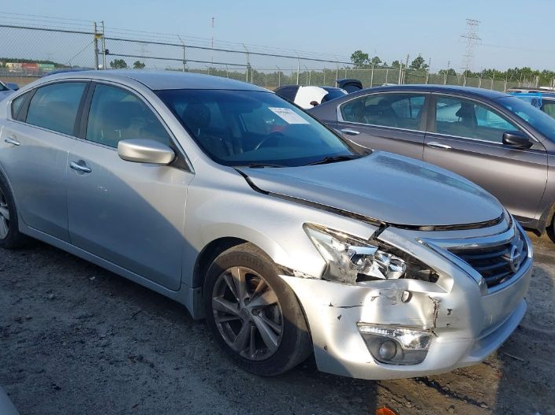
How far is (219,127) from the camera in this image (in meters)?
3.71

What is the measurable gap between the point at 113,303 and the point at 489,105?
14.7 ft

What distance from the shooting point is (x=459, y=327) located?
268 centimetres

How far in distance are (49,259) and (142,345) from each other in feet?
5.99

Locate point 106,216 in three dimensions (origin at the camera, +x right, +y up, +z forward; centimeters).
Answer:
(-116, -6, 377)

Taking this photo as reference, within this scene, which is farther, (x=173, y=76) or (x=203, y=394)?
(x=173, y=76)

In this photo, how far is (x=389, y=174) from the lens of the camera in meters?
3.49

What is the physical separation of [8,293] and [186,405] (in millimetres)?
2009

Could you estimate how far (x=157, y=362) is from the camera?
326cm

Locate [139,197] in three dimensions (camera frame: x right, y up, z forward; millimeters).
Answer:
(-880, 65, 3541)

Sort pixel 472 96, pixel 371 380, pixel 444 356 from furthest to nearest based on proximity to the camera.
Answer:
pixel 472 96 → pixel 371 380 → pixel 444 356

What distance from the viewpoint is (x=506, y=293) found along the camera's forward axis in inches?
115

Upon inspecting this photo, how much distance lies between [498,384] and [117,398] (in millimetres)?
2126

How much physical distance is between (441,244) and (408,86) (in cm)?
435

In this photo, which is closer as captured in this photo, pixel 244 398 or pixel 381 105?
pixel 244 398

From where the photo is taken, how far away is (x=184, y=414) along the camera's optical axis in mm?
2795

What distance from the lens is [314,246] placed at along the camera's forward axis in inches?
109

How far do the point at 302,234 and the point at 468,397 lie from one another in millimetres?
1325

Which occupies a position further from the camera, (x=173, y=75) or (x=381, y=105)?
(x=381, y=105)

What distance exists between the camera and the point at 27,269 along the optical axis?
457 centimetres

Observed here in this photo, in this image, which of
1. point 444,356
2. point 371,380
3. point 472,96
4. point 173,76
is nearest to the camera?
point 444,356

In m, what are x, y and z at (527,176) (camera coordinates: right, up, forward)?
(2.54, 0.32, 5.73)

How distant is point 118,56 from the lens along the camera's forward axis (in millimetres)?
16221
